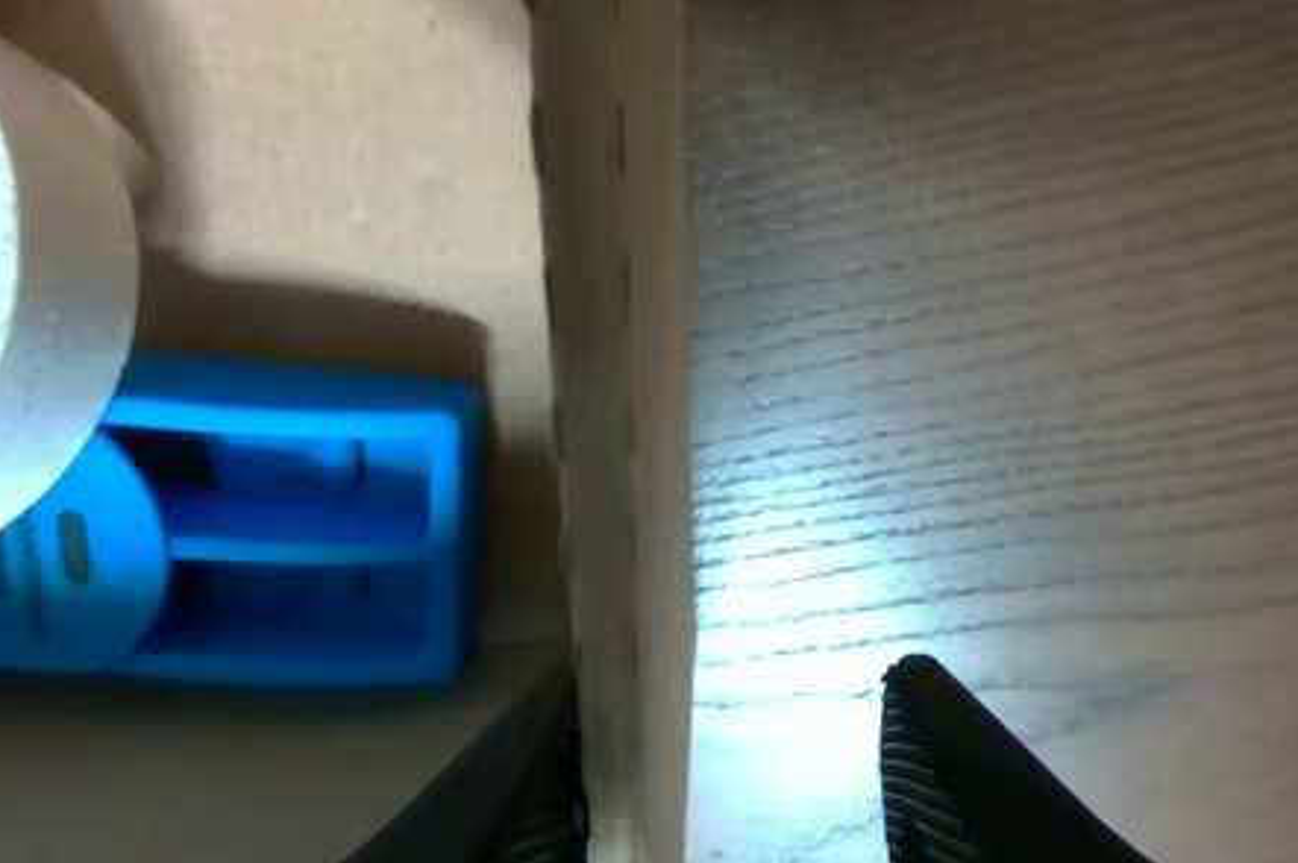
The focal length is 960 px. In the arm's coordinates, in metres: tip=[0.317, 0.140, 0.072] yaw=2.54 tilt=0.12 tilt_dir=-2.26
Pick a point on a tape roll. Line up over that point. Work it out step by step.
Tape roll: at (4, 418)
Spot straight below the gripper: (734, 427)
Offset right in the image ≈ -0.096 m
Offset up in the image ≈ 0.019 m
Image right, in the arm's axes = (cos(yaw), sin(yaw)) = (cos(2.54), sin(2.54)) = (-0.824, 0.566)
Image up, in the arm's axes = (-sin(yaw), cos(yaw)) = (-0.566, -0.824)
Move = offset right × image right + offset up × image up = -0.096 × (-0.824, 0.566) + 0.019 × (-0.566, -0.824) = (0.068, -0.070) m
Goal = tip + move = (0.317, 0.140) + (0.068, -0.070) = (0.385, 0.070) m
Distance to move = √(0.068² + (-0.070)²) = 0.098 m
Already lined up (within 0.02 m)? 0.098 ≥ 0.02, so no
